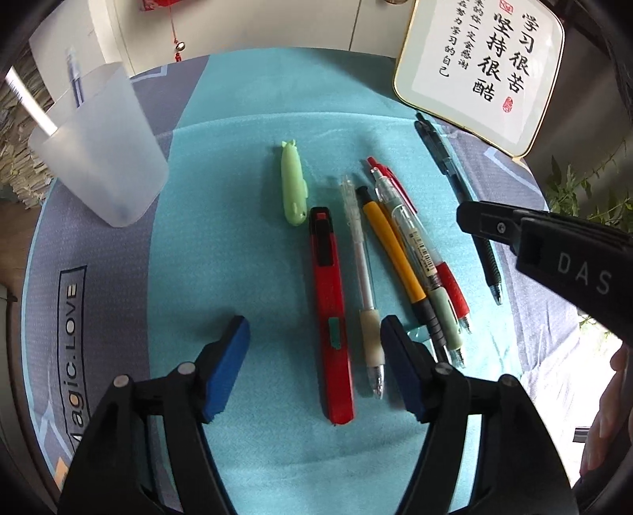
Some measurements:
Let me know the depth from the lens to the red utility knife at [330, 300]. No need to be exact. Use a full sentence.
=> The distance from the camera to the red utility knife at [330, 300] is 13 cm.
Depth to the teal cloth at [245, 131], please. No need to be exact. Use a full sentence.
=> In camera coordinates, the teal cloth at [245, 131] has a depth of 17 cm.
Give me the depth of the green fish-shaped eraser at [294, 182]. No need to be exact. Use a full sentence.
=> The camera sees the green fish-shaped eraser at [294, 182] at a depth of 14 cm.
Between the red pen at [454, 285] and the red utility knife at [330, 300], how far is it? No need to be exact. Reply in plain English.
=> Straight-line distance, the red utility knife at [330, 300] to the red pen at [454, 285]: 8 cm.
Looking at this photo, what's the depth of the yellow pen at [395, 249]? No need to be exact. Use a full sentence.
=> Relative to the camera, the yellow pen at [395, 249] sits at a depth of 14 cm.
